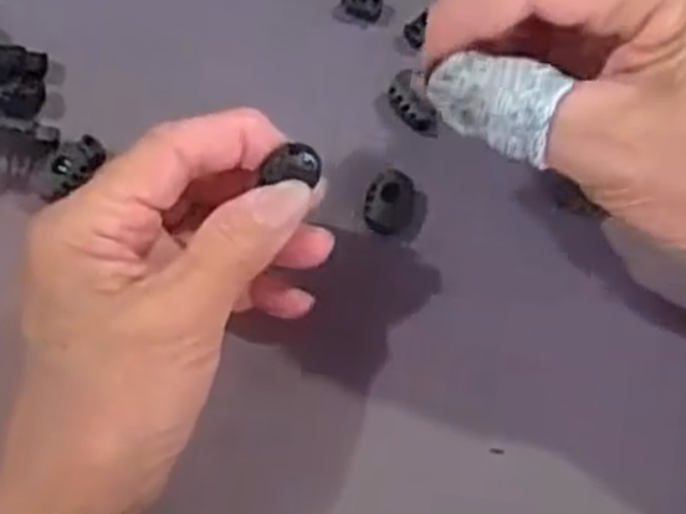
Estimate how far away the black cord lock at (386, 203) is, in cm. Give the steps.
Edge pixels: (390, 169), (390, 237)
True size ~ 2.4 cm
Size in pixels = 237 - 169 = 68 px
Focal length ~ 960 px
Distance from the camera = focal length * true size / size in pixels = 960 * 2.4 / 68 = 33.9 cm
